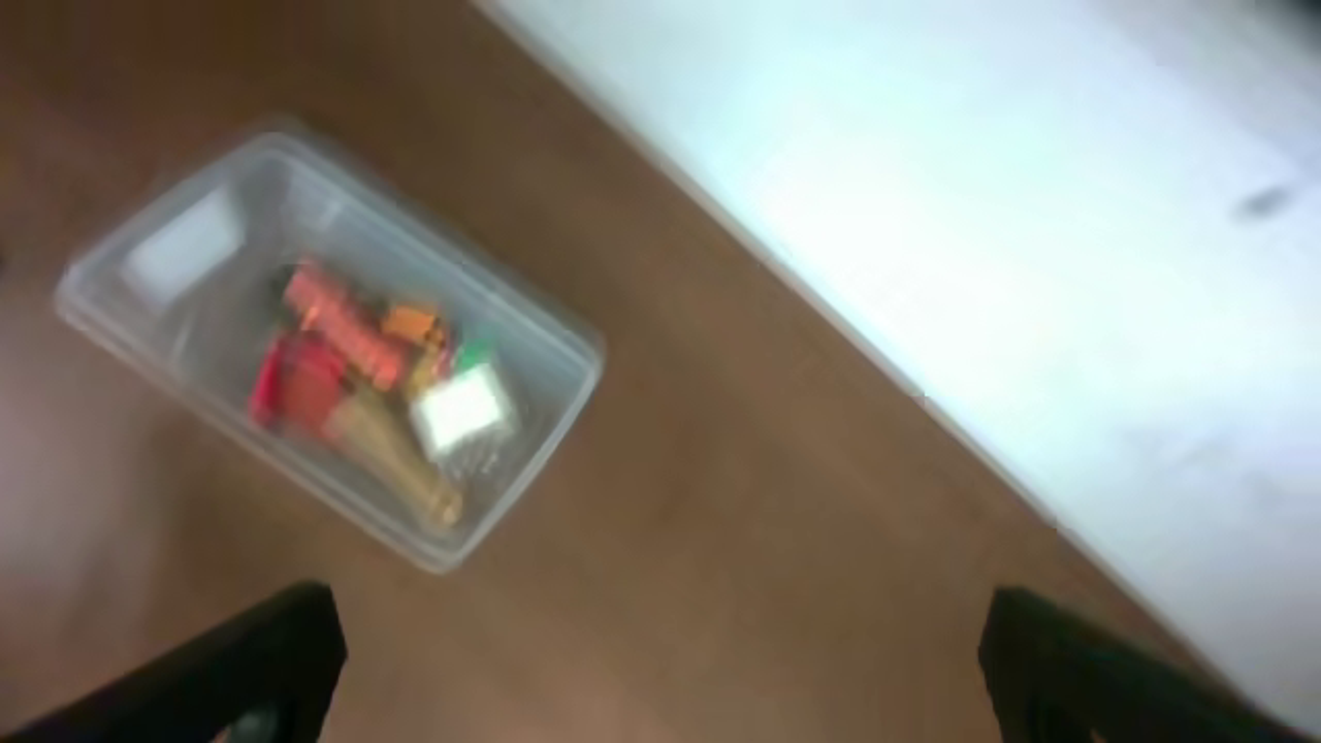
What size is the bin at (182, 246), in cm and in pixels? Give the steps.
Real size ~ 32.9 cm
Opposite edges: (151, 203), (536, 471)
Size in pixels = sqrt((536 - 151)**2 + (471 - 203)**2) = 469 px
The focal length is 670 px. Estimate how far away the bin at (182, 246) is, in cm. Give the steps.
Distance from the camera = focal length * real size / size in pixels = 670 * 32.9 / 469 = 47.0 cm
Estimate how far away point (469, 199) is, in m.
0.641
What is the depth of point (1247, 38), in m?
0.391
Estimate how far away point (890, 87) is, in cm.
53.0
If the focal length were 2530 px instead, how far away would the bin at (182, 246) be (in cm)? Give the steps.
Distance from the camera = focal length * real size / size in pixels = 2530 * 32.9 / 469 = 177.5 cm
